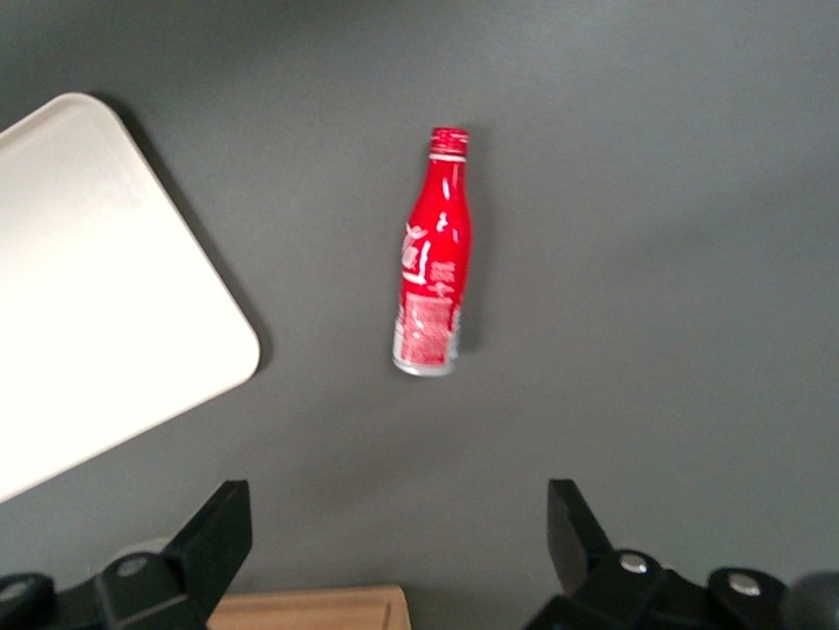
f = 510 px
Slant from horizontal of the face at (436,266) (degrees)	8
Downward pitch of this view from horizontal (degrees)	74
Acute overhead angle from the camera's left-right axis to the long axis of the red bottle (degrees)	84
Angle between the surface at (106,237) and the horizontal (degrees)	0
